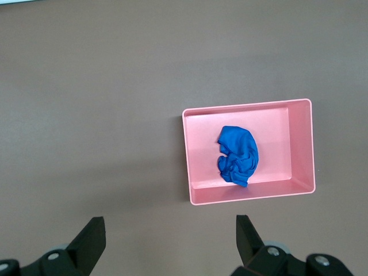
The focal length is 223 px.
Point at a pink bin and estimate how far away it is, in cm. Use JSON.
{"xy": [299, 144], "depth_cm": 61.1}
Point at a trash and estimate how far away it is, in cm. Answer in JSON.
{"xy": [237, 154], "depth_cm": 62.5}
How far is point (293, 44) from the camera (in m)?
0.630
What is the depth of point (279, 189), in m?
0.611
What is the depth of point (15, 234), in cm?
66.0
